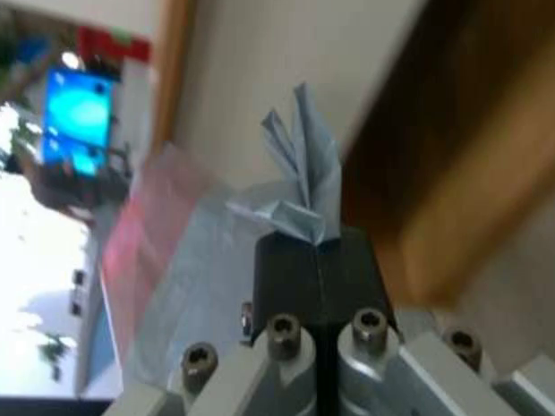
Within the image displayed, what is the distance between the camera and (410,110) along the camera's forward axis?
26.17 inches

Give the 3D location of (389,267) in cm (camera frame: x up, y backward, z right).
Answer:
(-6.0, -61.0, 15.5)

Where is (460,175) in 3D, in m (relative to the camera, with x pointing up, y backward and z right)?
(0.031, -0.555, 0.232)

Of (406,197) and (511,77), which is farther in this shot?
(406,197)

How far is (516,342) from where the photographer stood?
53.7 cm

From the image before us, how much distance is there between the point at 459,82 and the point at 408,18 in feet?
0.999

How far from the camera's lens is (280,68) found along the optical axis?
12.44 inches

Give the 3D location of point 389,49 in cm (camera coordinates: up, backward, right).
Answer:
(8.8, -32.1, 8.3)

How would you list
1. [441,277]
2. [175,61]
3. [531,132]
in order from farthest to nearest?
[441,277] > [531,132] > [175,61]

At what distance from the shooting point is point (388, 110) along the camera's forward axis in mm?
714

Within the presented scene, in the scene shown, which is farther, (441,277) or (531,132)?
(441,277)

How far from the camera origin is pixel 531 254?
1.715 ft

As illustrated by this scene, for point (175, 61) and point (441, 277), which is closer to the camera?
point (175, 61)

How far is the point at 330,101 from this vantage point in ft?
1.139

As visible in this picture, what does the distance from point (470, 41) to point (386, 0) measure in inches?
12.76

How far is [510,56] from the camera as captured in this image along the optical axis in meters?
0.496

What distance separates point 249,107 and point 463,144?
340 mm

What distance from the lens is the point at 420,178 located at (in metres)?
0.628

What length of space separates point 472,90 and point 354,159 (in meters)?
0.195

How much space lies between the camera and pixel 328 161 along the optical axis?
141mm

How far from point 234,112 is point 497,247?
1.285 feet

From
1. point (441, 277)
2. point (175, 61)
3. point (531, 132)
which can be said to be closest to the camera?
point (175, 61)

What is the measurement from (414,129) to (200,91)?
1.391ft
